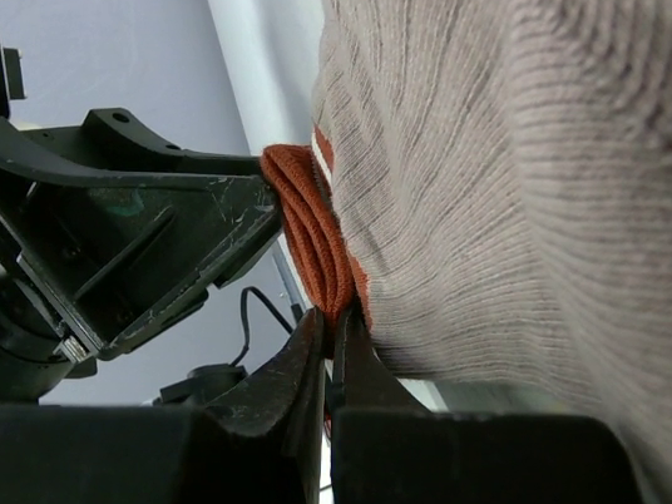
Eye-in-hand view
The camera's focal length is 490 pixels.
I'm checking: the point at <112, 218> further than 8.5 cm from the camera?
Yes

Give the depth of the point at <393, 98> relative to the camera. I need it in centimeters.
Roughly 8.9 cm

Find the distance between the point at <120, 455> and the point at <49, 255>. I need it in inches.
Roughly 6.7 in

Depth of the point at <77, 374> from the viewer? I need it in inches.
Roughly 10.8 in

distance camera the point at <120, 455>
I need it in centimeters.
Roughly 3.2 cm

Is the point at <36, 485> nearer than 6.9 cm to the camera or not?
Yes

